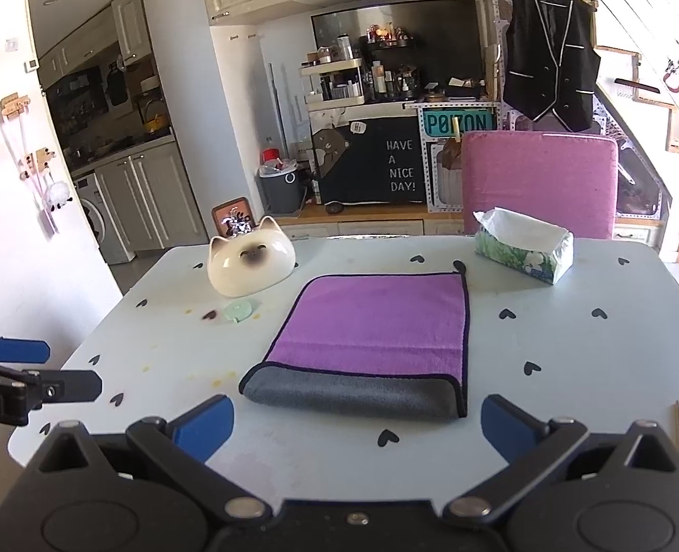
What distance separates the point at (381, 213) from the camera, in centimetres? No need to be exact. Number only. 209
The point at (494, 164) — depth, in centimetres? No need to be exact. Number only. 153
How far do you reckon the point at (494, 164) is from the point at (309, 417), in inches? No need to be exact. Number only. 57
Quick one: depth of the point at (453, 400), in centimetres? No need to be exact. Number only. 41
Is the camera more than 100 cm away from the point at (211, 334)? No
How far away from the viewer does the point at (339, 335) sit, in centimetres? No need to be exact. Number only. 57
